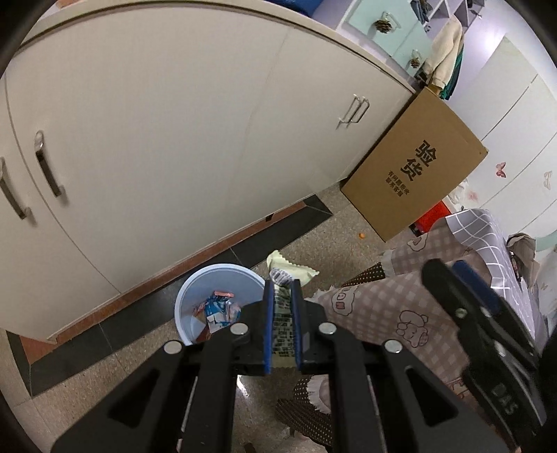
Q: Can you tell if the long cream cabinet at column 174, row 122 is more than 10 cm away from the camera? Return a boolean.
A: true
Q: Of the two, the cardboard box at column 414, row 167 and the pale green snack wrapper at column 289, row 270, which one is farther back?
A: the cardboard box
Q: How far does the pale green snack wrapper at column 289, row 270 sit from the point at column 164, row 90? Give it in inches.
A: 10.3 in
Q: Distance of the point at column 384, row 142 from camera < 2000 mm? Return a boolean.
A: true
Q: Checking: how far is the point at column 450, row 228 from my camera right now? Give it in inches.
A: 11.1 in
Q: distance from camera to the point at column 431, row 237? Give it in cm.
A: 34.1 cm
